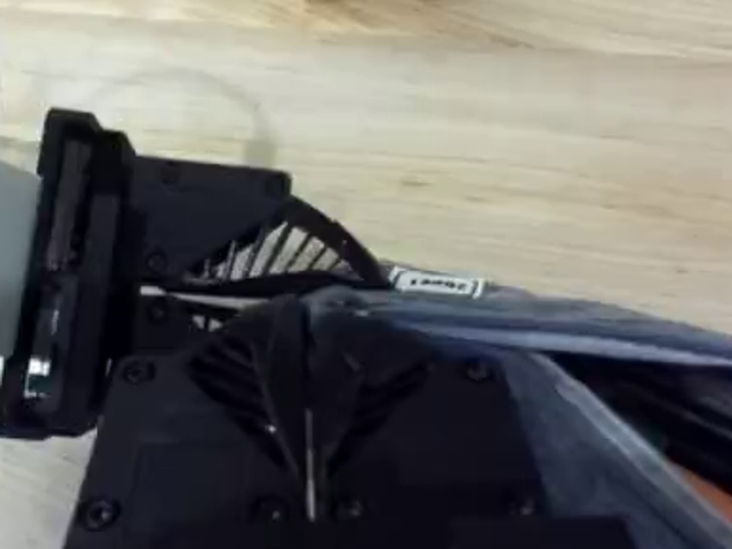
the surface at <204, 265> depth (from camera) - 22 cm
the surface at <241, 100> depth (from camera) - 38 cm
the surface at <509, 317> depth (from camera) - 22 cm
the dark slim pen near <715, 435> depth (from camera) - 25 cm
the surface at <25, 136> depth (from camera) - 41 cm
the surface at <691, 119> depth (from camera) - 32 cm
